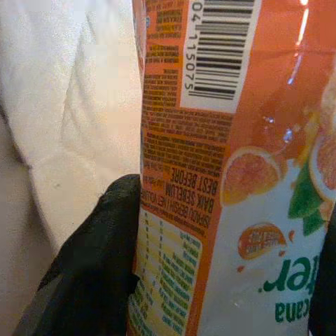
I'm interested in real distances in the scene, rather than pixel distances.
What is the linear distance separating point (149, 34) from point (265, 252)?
0.178ft

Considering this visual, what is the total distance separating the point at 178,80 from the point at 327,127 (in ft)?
0.104

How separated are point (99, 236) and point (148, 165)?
0.019m

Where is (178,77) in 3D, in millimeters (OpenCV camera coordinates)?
(2, -19, 61)

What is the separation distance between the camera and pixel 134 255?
0.241 ft

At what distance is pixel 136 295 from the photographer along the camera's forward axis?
2.83 inches

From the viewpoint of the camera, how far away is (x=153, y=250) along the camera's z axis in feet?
0.223

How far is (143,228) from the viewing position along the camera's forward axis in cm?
7.1

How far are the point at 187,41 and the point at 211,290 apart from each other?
0.169ft

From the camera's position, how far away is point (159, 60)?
0.064 metres

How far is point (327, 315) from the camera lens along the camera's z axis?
62mm

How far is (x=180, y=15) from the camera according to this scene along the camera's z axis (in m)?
0.059

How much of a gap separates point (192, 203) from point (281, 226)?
0.019 metres

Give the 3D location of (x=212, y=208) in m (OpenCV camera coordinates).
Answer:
(0.009, 0.008, 0.058)

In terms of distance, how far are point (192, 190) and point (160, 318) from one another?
3.0 centimetres

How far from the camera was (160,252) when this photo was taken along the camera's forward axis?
0.217ft

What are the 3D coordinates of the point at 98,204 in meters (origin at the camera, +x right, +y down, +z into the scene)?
(-0.017, 0.009, 0.073)

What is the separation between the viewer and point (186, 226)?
6.1 centimetres
